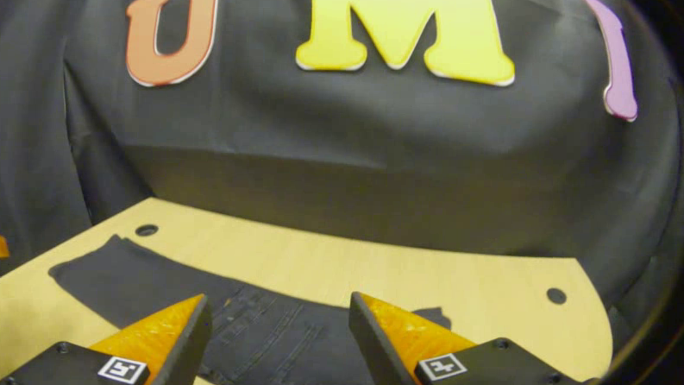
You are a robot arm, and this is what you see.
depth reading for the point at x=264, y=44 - 45 cm
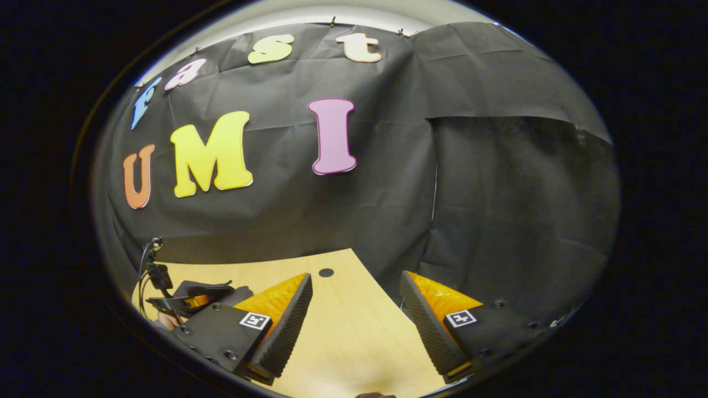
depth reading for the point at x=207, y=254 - 56 cm
